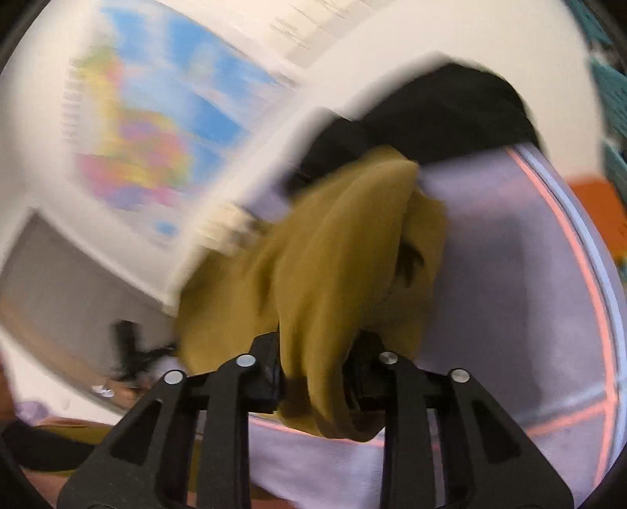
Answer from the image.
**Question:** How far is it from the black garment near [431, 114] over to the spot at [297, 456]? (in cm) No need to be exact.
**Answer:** 35

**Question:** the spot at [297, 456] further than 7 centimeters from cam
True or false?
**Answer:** True

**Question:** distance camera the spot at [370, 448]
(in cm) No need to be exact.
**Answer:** 13

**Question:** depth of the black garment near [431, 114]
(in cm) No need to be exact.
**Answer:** 20

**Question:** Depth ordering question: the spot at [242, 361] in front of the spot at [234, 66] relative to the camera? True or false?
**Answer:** True

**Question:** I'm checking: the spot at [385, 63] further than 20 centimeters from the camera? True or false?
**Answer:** True

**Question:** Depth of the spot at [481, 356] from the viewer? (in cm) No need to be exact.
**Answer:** 10

